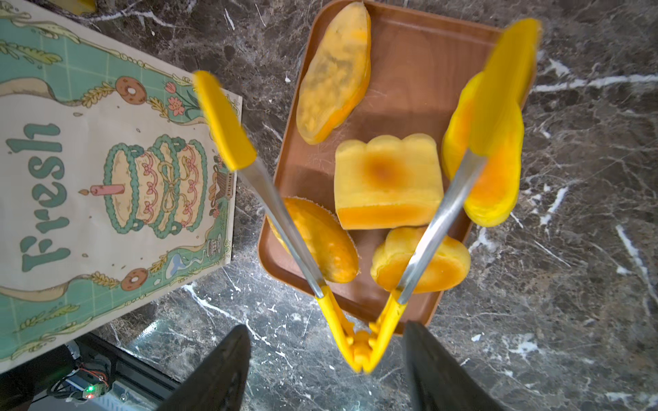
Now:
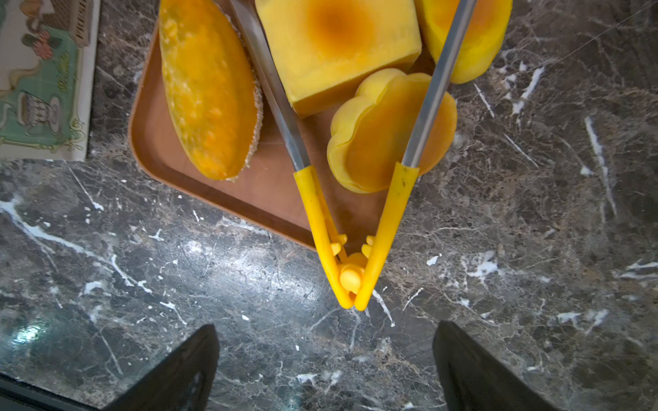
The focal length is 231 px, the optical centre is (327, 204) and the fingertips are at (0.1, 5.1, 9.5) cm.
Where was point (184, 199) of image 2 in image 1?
[289, 287]
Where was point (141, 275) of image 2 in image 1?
[263, 333]
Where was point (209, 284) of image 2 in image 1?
[306, 342]
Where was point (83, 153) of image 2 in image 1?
[229, 258]
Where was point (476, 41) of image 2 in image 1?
[492, 208]
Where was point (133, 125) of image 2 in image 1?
[260, 243]
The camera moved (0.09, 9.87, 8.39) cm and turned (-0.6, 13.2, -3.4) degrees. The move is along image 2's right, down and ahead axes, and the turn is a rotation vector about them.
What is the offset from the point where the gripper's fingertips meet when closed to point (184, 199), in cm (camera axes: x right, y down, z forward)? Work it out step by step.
Same point in image 1: (289, 287)
Lens distortion: small, but non-square pixels can throw off triangulation
Estimated depth ≈ 20.7 cm
Right of the camera = (x − centre x) × depth / focal length = (184 − 327) × 20.7 / 231 = -12.8 cm
Down from the camera = (y − centre y) × depth / focal length = (199 − 204) × 20.7 / 231 = -0.4 cm
Offset = (right, down, depth) − fingertips = (-12.8, -0.4, 20.7) − (0.1, 5.1, 9.5) = (-12.9, -5.5, 11.2) cm
Would the fingertips close on that exact spot? no
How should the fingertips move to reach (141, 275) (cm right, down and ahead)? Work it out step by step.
Same point in image 1: (263, 333)
Lens distortion: small, but non-square pixels can throw off triangulation
Estimated depth ≈ 21.6 cm
Right of the camera ≈ -17.6 cm
Down from the camera ≈ 6.2 cm
Offset = (right, down, depth) − fingertips = (-17.6, 6.2, 21.6) − (0.1, 5.1, 9.5) = (-17.7, 1.1, 12.1) cm
Would the fingertips close on that exact spot? no
